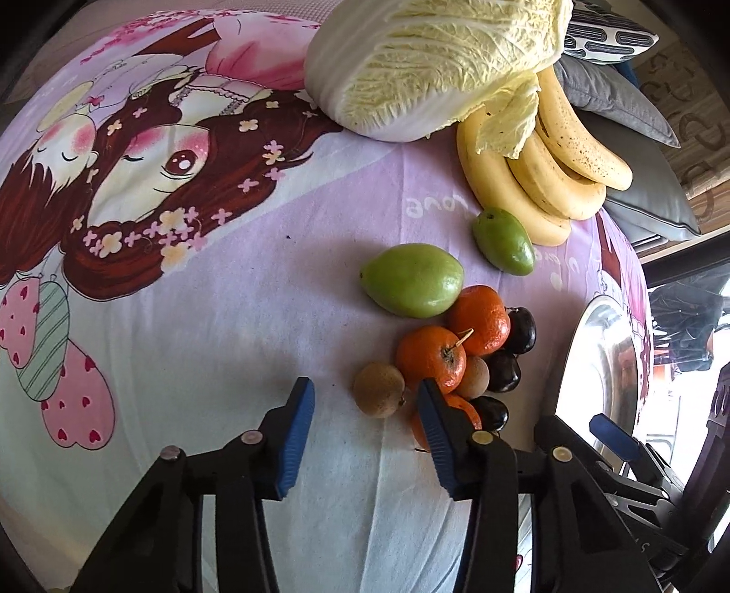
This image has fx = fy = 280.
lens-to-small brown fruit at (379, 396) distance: 12.4 centimeters
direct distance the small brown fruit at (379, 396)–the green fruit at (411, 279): 5.6 centimeters
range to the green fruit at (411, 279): 12.9 centimeters
